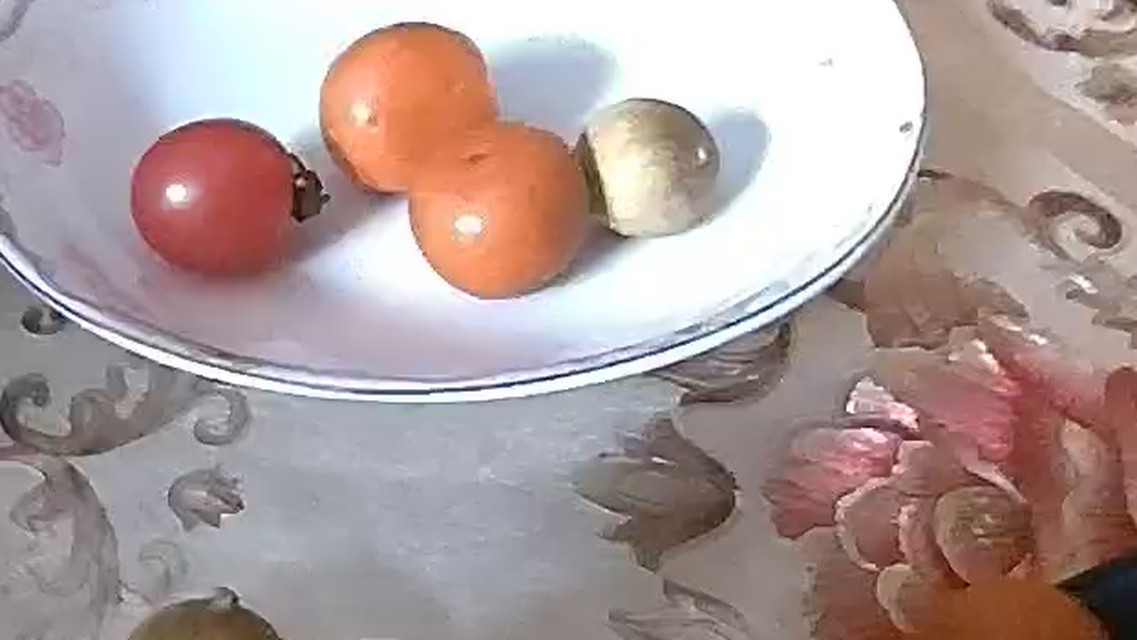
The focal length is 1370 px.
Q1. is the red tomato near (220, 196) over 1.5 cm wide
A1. yes

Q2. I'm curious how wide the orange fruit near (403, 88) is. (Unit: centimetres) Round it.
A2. 3 cm

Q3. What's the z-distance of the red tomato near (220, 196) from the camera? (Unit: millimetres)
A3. 231 mm

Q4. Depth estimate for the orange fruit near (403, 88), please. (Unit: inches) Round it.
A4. 9 in

